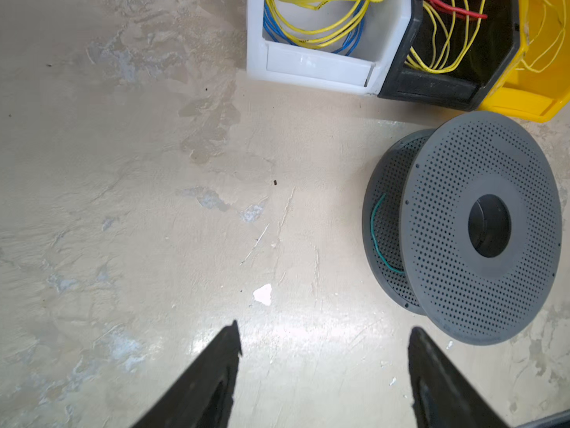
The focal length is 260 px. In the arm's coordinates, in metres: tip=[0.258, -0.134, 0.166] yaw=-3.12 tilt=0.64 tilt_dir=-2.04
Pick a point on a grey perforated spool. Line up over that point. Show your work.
Grey perforated spool: at (482, 296)
Spot straight below the gripper: (265, 268)
Gap right in the picture ≈ 0.183 m
Gap up in the picture ≈ -0.023 m
Picture right, in the arm's axes = (cos(yaw), sin(yaw)) = (cos(-3.12), sin(-3.12)) = (-1.000, -0.022)
Picture up, in the arm's axes = (-sin(yaw), cos(yaw)) = (0.022, -1.000)
Move = gap right · picture right + gap up · picture up = 0.183 · (-1.000, -0.022) + (-0.023) · (0.022, -1.000) = (-0.184, 0.019) m
Goal = tip + move = (0.258, -0.134) + (-0.184, 0.019) = (0.074, -0.115) m
Length of the move = √((-0.184)² + 0.019²) = 0.185 m
Lined up before the move (within 0.02 m)? 0.185 ≥ 0.02, so no
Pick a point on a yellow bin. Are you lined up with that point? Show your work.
Yellow bin: at (526, 95)
Spot straight below the gripper: (265, 268)
Gap right in the picture ≈ 0.287 m
Gap up in the picture ≈ 0.174 m
Picture right, in the arm's axes = (cos(yaw), sin(yaw)) = (cos(-3.12), sin(-3.12)) = (-1.000, -0.022)
Picture up, in the arm's axes = (-sin(yaw), cos(yaw)) = (0.022, -1.000)
Move = gap right · picture right + gap up · picture up = 0.287 · (-1.000, -0.022) + 0.174 · (0.022, -1.000) = (-0.283, -0.180) m
Goal = tip + move = (0.258, -0.134) + (-0.283, -0.180) = (-0.025, -0.314) m
Length of the move = √((-0.283)² + (-0.180)²) = 0.335 m
Lined up (within 0.02 m)? 0.335 ≥ 0.02, so no
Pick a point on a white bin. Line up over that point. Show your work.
White bin: at (277, 62)
Spot straight below the gripper: (265, 268)
Gap right in the picture ≈ 0.001 m
Gap up in the picture ≈ 0.158 m
Picture right, in the arm's axes = (cos(yaw), sin(yaw)) = (cos(-3.12), sin(-3.12)) = (-1.000, -0.022)
Picture up, in the arm's axes = (-sin(yaw), cos(yaw)) = (0.022, -1.000)
Move = gap right · picture right + gap up · picture up = 0.001 · (-1.000, -0.022) + 0.158 · (0.022, -1.000) = (0.002, -0.158) m
Goal = tip + move = (0.258, -0.134) + (0.002, -0.158) = (0.260, -0.292) m
Length of the move = √(0.002² + (-0.158)²) = 0.158 m
Lined up before the move (within 0.02 m)? 0.158 ≥ 0.02, so no
